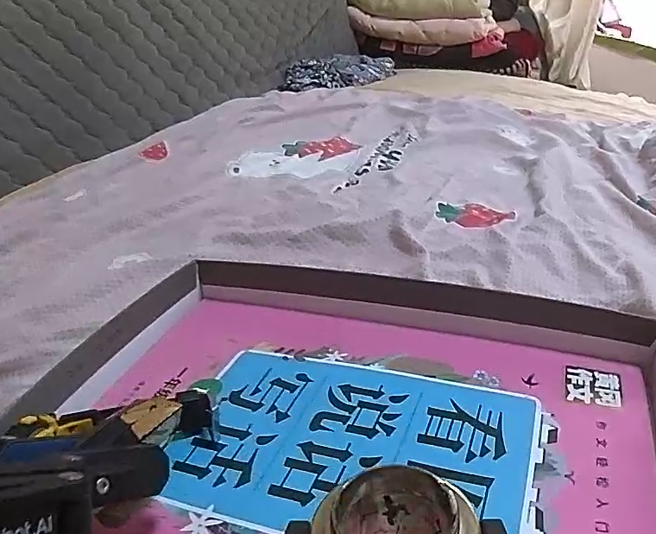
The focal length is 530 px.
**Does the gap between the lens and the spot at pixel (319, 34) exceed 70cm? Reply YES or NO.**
YES

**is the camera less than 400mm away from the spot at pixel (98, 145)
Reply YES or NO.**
NO

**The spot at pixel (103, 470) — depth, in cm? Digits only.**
14.5

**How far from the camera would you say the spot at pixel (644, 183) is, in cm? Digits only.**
58.1

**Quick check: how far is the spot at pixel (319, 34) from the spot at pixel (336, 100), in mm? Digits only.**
735

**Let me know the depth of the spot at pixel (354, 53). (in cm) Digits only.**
183.3

